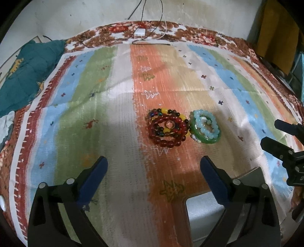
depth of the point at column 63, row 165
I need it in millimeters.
Roughly 167 mm from the viewpoint.
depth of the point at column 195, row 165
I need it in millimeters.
Roughly 191 mm from the viewpoint.
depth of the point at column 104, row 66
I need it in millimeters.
Roughly 357 mm from the viewpoint.
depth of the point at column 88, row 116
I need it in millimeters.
Roughly 234 mm from the viewpoint.
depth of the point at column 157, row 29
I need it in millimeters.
Roughly 608 mm from the viewpoint.
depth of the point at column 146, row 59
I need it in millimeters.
Roughly 383 mm from the viewpoint.
